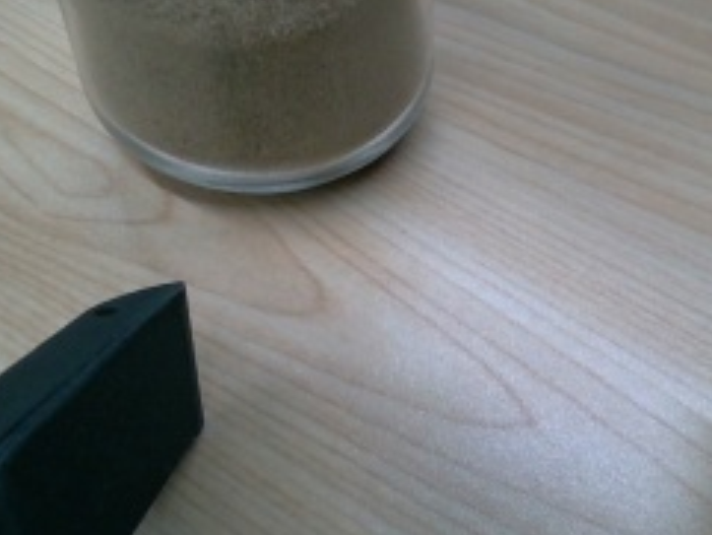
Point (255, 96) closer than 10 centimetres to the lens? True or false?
false

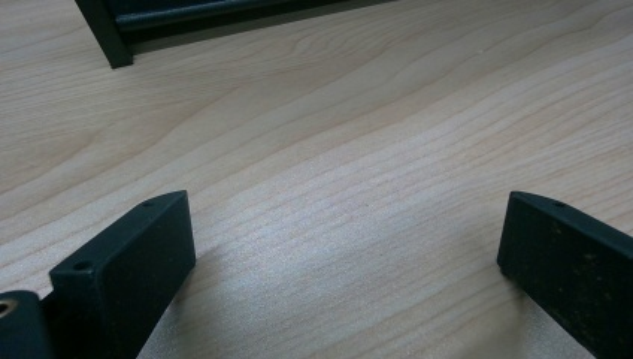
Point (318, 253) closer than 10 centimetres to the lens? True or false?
false

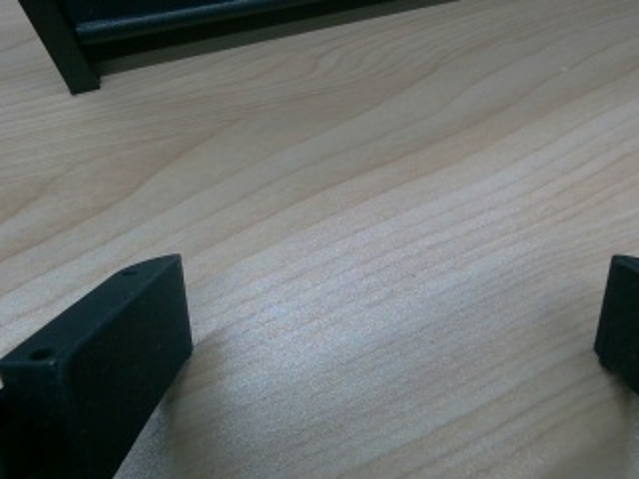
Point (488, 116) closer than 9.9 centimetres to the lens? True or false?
false

